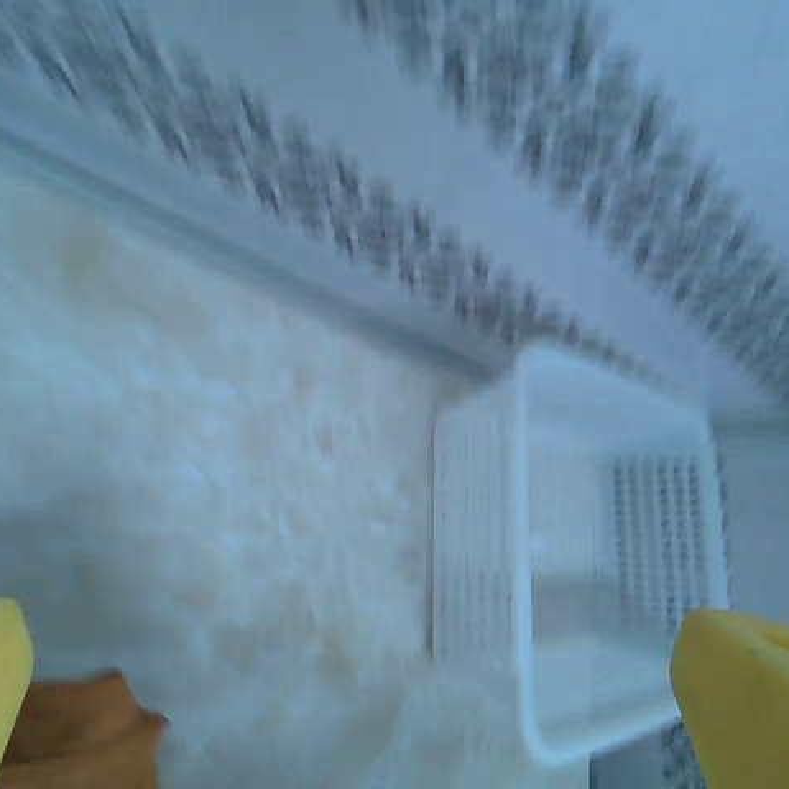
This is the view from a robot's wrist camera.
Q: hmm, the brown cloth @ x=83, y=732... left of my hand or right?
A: left
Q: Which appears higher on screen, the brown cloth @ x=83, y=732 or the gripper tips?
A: the gripper tips
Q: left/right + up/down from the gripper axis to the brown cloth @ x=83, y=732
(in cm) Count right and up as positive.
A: -8.6, -11.4
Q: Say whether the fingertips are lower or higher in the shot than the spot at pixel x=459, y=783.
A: higher
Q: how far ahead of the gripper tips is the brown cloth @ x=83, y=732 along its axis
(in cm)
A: 6.8
